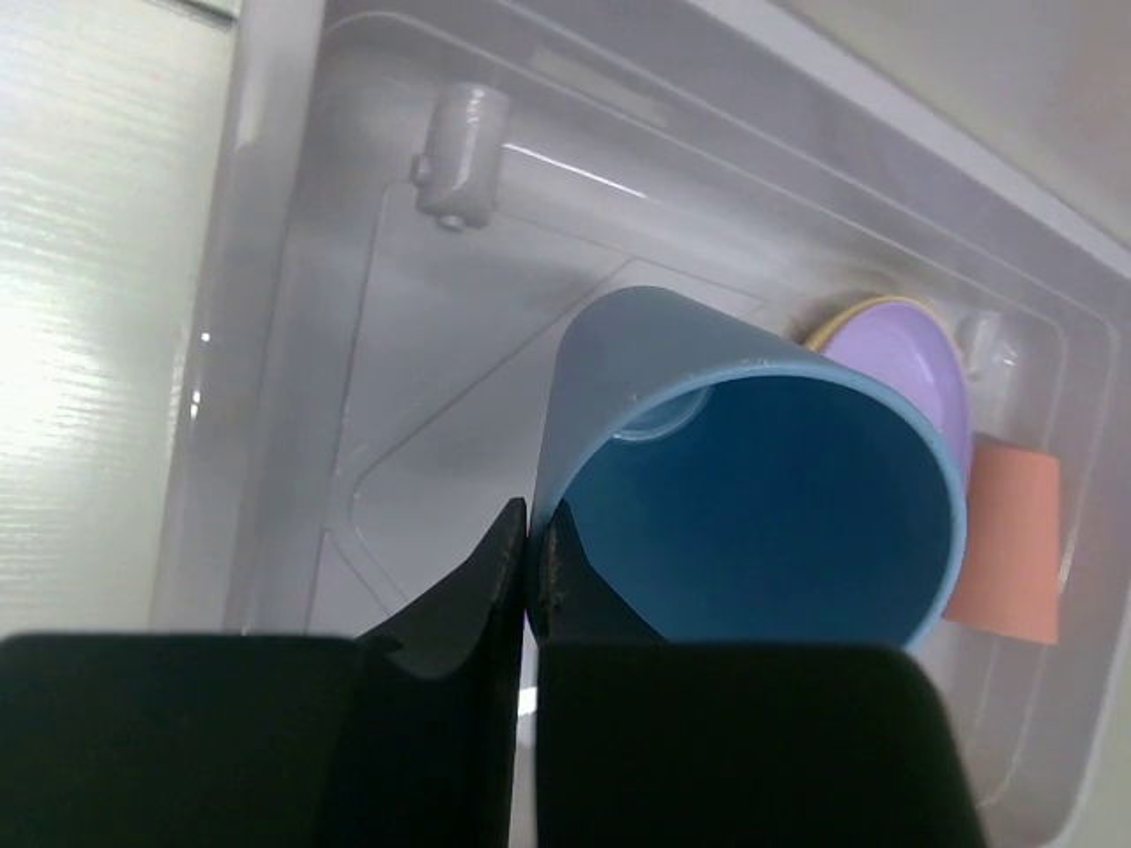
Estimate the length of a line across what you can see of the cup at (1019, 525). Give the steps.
Real span ≈ 12.9 cm
Edges: (999, 633), (1033, 450)
Apparent span = √((1033 − 999)² + (633 − 450)²) = 186 px
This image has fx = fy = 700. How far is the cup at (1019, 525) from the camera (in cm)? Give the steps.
Distance from the camera = focal length × real span / apparent span = 700 × 12.9 / 186 = 48.5 cm
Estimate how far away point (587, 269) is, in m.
0.320
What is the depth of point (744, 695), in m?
0.032
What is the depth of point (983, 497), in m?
0.488
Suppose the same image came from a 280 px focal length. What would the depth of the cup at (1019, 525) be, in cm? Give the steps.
Distance from the camera = focal length × real span / apparent span = 280 × 12.9 / 186 = 19.4 cm
